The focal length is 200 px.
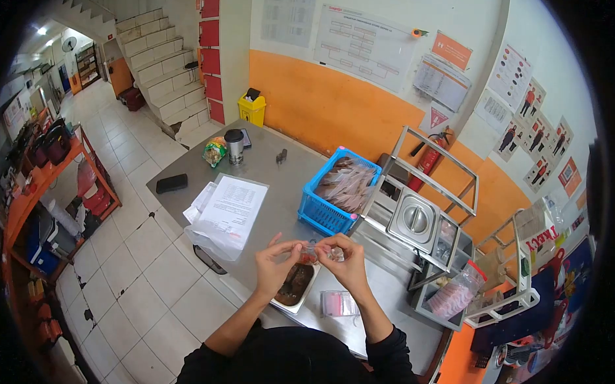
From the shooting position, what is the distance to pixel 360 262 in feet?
1.085

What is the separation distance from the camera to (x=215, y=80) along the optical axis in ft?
5.809

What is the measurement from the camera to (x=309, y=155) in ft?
3.342

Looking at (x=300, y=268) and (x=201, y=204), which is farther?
(x=201, y=204)

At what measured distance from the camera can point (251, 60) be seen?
1961mm

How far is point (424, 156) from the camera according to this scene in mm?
1450

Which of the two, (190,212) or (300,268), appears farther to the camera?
(190,212)

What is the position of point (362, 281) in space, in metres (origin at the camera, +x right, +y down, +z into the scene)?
(0.098, 0.159, 0.323)

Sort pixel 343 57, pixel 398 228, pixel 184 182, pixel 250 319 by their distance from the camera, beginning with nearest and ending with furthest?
pixel 250 319 < pixel 398 228 < pixel 184 182 < pixel 343 57

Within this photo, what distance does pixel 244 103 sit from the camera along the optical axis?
2.087 m

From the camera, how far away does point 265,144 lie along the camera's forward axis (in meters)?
1.020

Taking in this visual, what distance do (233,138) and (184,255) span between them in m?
1.079

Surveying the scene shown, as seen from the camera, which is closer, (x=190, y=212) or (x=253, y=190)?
(x=190, y=212)

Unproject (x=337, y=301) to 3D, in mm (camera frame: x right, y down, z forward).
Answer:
(101, 357, 586)

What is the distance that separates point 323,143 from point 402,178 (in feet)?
3.180

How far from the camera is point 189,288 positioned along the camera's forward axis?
1.140 m

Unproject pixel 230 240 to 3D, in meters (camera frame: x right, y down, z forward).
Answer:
(-0.262, 0.168, 0.647)

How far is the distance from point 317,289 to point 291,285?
10.6 cm

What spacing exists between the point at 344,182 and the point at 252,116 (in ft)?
5.987

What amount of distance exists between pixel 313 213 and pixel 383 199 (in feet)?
1.184

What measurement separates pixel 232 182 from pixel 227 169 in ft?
0.356

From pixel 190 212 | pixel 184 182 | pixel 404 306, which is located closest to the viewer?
pixel 404 306

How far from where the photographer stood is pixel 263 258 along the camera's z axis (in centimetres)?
33.6
